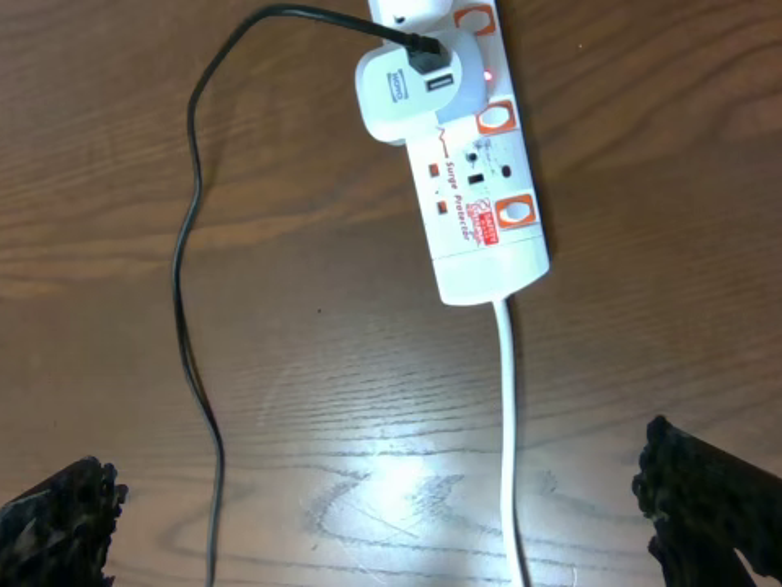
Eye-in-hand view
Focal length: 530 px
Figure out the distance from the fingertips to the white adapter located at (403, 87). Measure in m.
0.230
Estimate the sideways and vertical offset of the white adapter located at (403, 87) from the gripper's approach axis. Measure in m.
right by 0.024, up by 0.054
